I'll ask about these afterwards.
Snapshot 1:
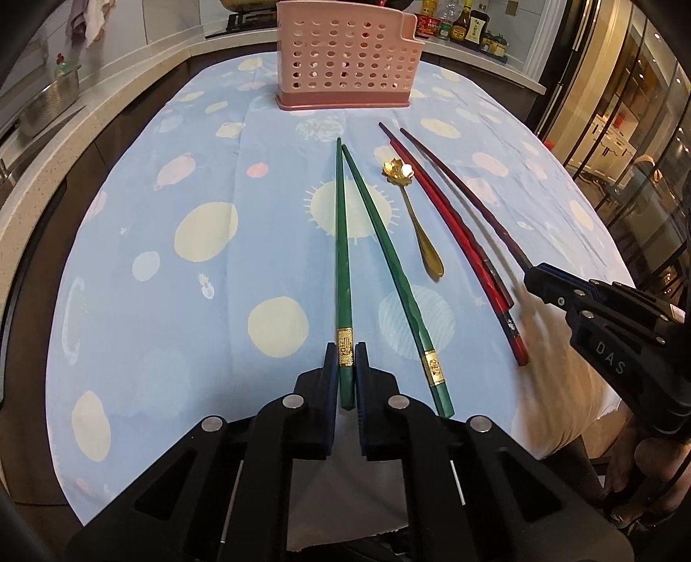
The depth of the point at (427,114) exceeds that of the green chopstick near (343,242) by 0.14 meters.
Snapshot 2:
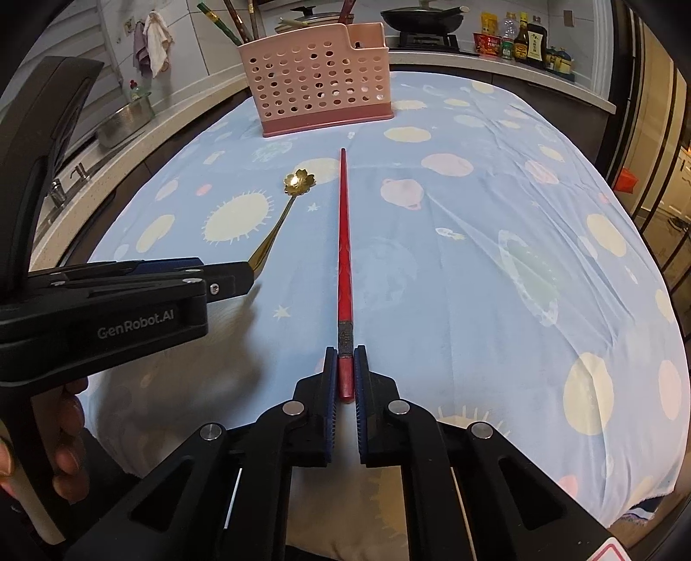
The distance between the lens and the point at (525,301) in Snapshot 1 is 0.17 meters.
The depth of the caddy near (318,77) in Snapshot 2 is 0.25 meters.
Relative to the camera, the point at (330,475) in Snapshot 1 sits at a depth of 0.10 meters.
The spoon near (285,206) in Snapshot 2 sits 0.21 meters from the camera.
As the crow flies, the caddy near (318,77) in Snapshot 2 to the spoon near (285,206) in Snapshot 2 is 0.20 meters.
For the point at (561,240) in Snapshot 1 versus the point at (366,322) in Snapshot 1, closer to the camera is the point at (366,322) in Snapshot 1.
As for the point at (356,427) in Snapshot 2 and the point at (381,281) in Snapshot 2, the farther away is the point at (381,281) in Snapshot 2.
